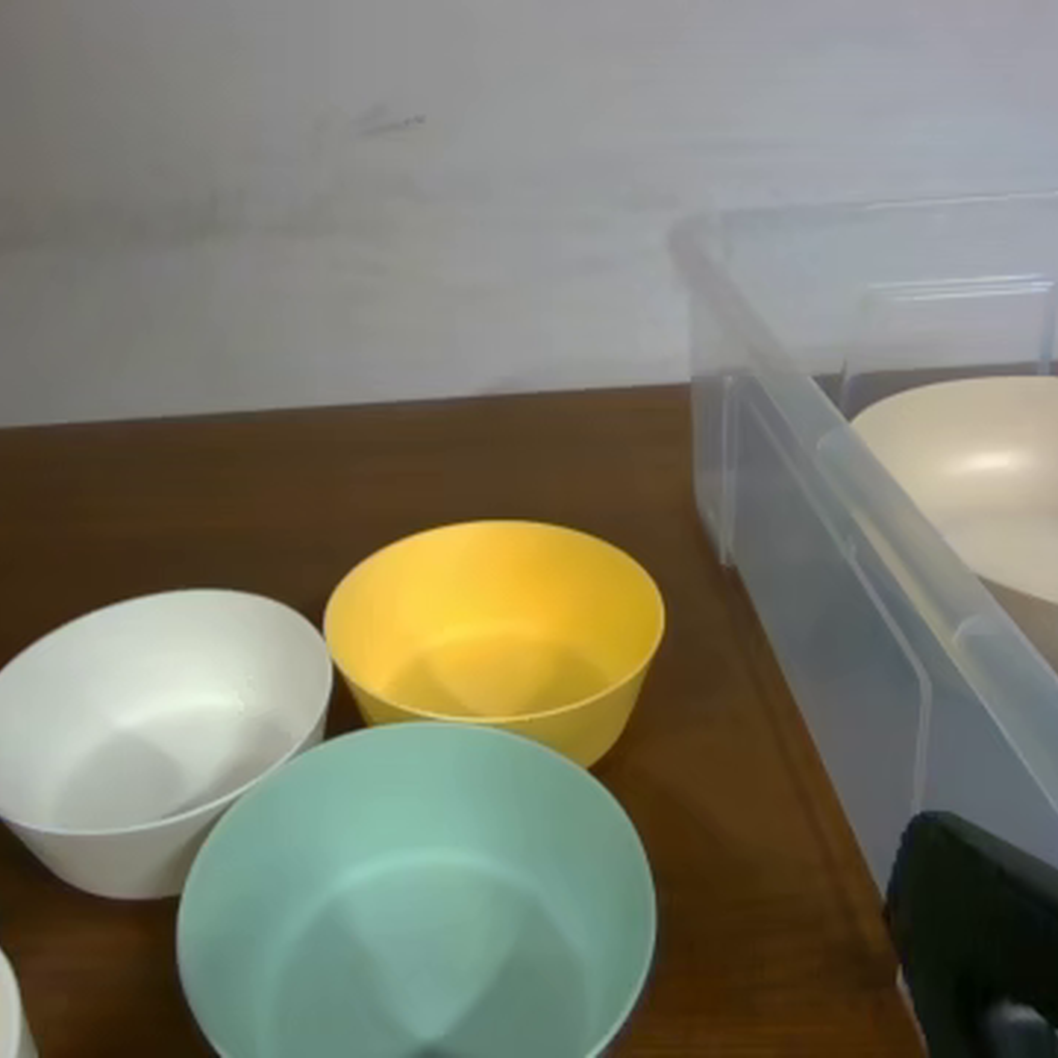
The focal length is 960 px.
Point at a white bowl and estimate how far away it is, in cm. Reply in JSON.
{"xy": [160, 703], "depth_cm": 36.5}
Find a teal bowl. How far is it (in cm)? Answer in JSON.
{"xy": [415, 924], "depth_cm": 28.0}
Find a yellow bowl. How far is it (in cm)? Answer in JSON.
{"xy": [498, 618], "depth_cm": 39.8}
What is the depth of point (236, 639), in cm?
36.0
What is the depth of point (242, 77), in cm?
52.5
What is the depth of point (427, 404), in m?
0.62
